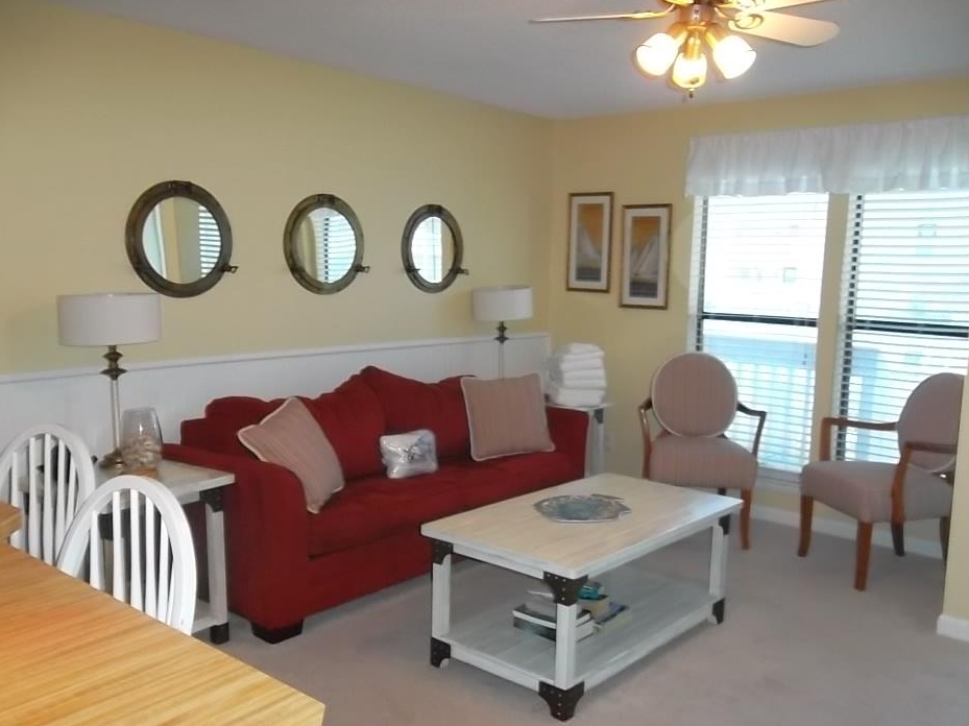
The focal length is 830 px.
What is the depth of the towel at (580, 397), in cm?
491.2
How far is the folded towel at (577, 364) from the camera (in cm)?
488.5
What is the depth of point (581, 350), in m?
4.85
